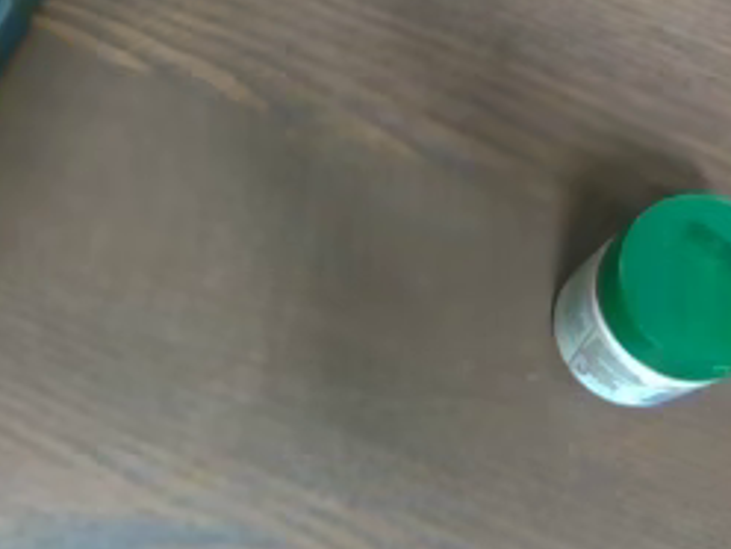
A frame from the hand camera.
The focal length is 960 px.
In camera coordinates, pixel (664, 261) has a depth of 35.3 centimetres.
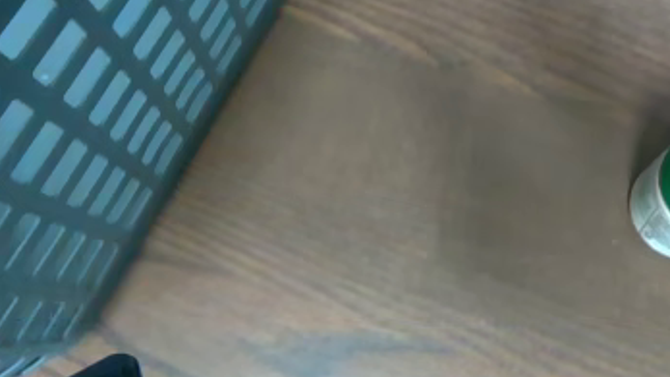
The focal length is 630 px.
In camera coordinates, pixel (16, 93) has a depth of 24.1 centimetres.
